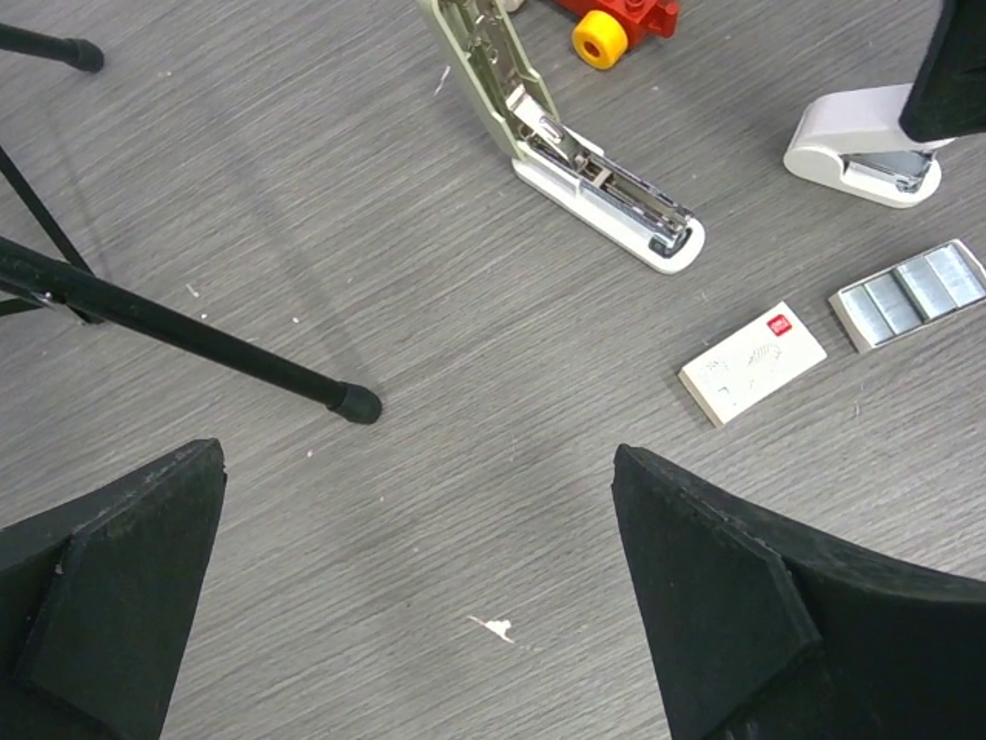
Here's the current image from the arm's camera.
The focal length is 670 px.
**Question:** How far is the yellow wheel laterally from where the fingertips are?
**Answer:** Right 8.9 centimeters.

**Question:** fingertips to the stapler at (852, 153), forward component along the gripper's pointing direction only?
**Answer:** 20.0 centimeters.

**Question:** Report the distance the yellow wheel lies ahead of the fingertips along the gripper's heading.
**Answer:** 26.0 centimeters.

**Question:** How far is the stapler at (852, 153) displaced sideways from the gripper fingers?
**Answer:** Right 20.7 centimeters.

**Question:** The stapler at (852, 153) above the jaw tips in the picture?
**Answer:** Yes.

